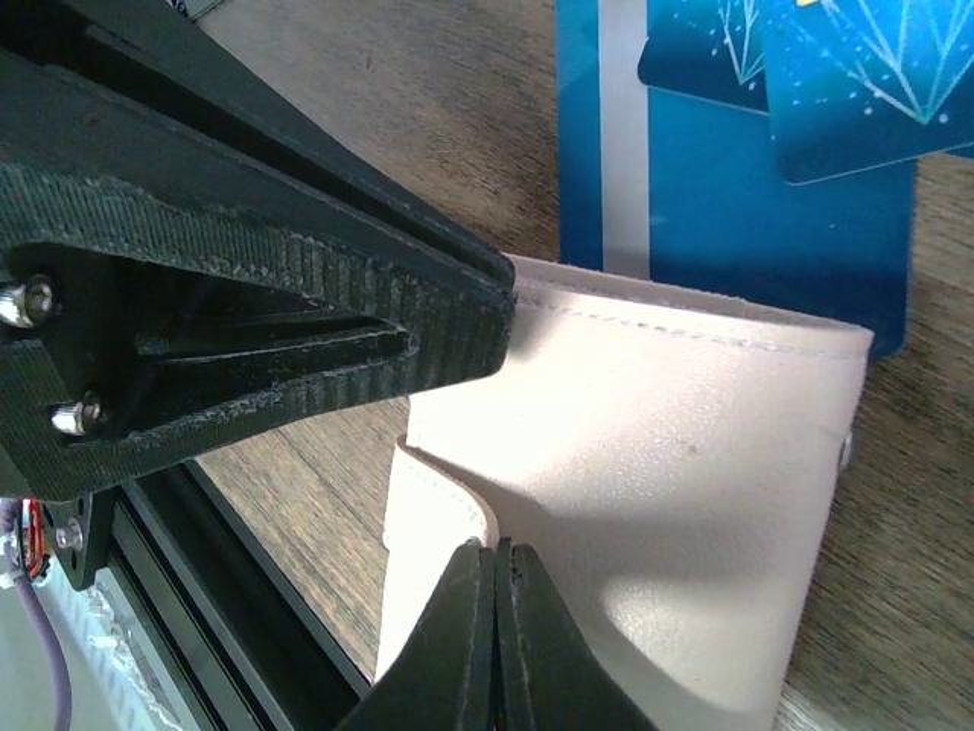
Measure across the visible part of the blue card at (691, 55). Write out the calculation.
Real span ~ 1.9 cm
Endpoints: (642, 55), (763, 55)
Span in pixels = 763 - 642 = 121 px
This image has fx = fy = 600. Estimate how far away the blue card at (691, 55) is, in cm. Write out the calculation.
Distance = focal length * real span / span in pixels = 600 * 1.9 / 121 = 9.4 cm
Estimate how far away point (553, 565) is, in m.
0.10
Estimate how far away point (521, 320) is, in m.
0.10
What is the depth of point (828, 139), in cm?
8.2
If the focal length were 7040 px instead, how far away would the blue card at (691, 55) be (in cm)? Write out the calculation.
Distance = focal length * real span / span in pixels = 7040 * 1.9 / 121 = 110.5 cm
